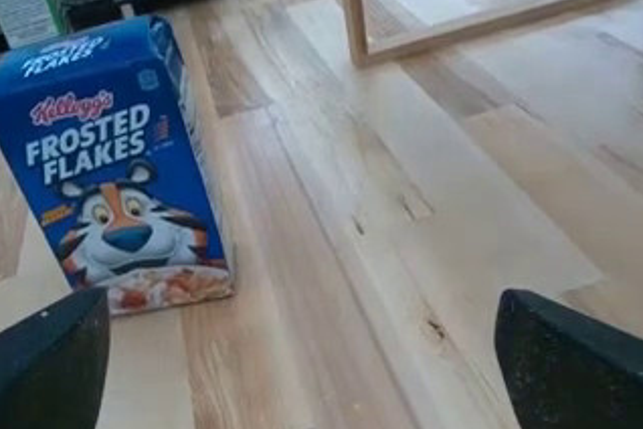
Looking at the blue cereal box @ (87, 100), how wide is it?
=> Roughly 7.5 centimeters
